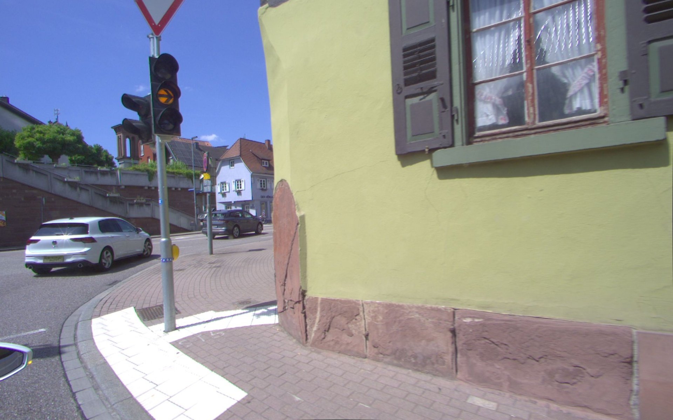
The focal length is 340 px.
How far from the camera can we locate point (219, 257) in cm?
1112

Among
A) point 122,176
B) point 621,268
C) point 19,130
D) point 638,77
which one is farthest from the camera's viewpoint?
point 19,130

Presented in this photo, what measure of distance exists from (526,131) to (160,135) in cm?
393

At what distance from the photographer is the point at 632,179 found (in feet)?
7.11

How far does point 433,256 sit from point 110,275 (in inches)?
345

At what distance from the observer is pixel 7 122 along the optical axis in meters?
32.4

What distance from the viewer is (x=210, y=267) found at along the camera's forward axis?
893 cm

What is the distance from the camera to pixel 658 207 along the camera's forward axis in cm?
212

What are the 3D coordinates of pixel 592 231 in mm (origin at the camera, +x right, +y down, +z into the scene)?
(1694, 97, 2283)

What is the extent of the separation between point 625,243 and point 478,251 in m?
0.88

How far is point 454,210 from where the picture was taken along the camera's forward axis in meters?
2.75

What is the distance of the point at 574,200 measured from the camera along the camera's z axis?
2339 millimetres

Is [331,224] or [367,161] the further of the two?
[331,224]

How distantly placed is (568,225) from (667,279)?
583 millimetres

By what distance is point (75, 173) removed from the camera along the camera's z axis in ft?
84.8

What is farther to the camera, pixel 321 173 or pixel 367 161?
pixel 321 173

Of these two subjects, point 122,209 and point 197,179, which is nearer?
point 122,209

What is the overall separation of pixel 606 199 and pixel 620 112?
0.54 m

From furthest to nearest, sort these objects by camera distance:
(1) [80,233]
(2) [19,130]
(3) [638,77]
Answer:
(2) [19,130], (1) [80,233], (3) [638,77]

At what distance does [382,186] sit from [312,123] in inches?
38.6

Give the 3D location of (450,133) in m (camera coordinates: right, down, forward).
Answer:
(0.88, -0.62, 2.68)

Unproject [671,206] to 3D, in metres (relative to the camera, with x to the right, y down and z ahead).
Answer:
(2.02, -0.06, 2.08)

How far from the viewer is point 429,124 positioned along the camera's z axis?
275cm
